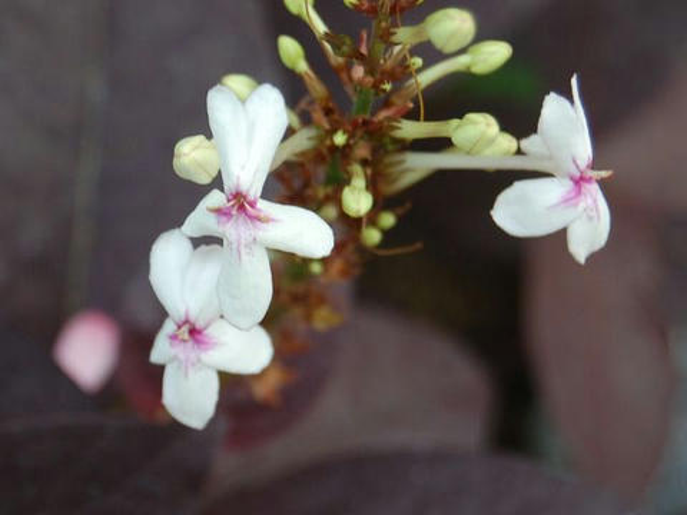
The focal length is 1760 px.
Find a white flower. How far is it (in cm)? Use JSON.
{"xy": [245, 205], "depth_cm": 18.2}
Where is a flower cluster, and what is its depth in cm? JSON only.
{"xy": [234, 268], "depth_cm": 17.9}
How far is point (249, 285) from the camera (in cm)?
17.8
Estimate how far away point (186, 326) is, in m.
0.190
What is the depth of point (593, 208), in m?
0.186
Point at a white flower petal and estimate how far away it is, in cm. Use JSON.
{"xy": [264, 132], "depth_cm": 18.0}
